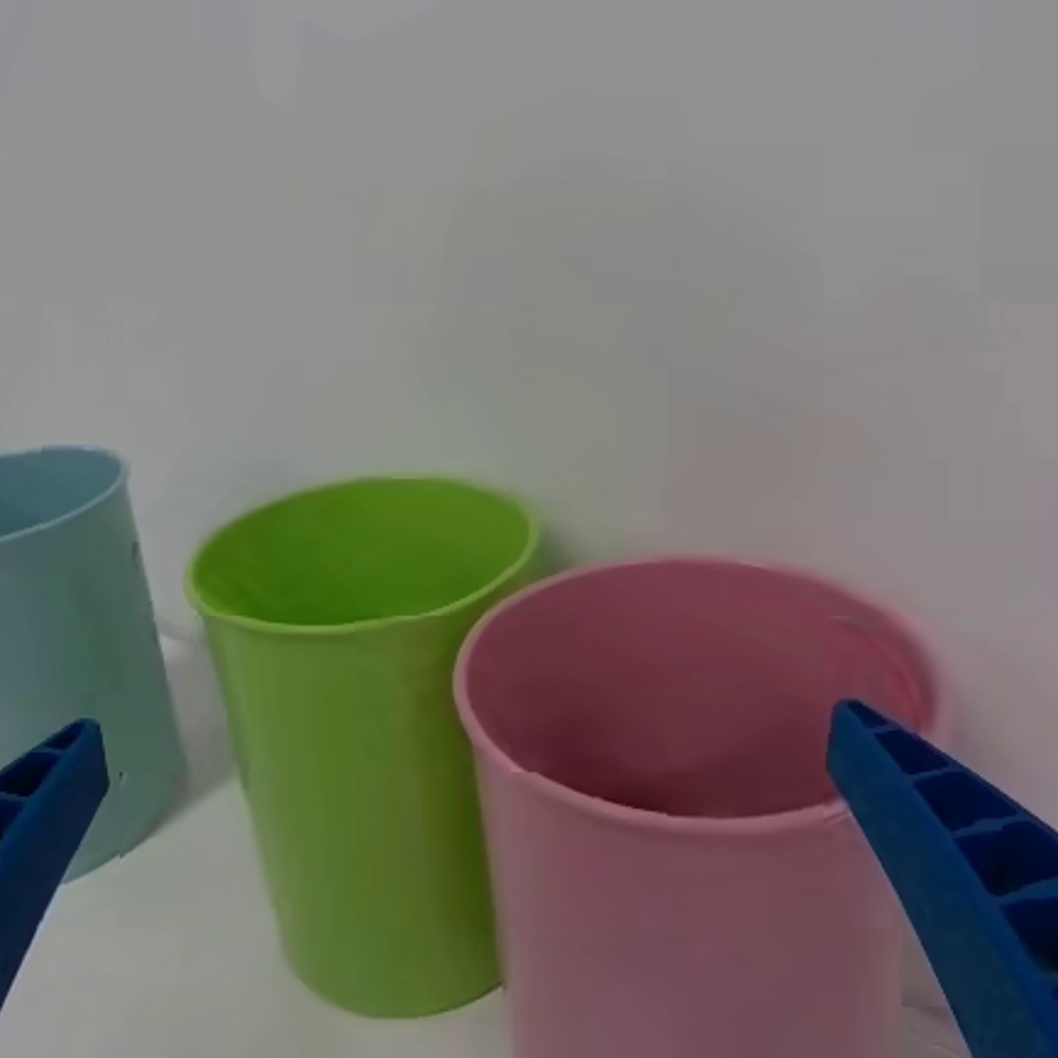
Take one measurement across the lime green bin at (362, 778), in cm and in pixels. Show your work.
Real span ≈ 26.7 cm
Edges: (347, 482), (483, 995)
Apparent span = √((483 - 347)² + (995 - 482)²) = 531 px
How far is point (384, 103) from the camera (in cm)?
47.6
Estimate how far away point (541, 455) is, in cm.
48.6
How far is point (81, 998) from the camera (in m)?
0.49
